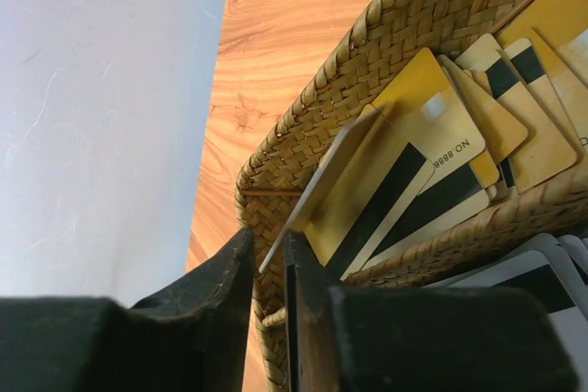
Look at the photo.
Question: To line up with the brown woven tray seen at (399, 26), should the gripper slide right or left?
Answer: Right

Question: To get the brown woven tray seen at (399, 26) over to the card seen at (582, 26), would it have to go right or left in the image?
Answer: Right

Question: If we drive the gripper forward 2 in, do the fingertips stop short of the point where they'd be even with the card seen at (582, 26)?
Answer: No

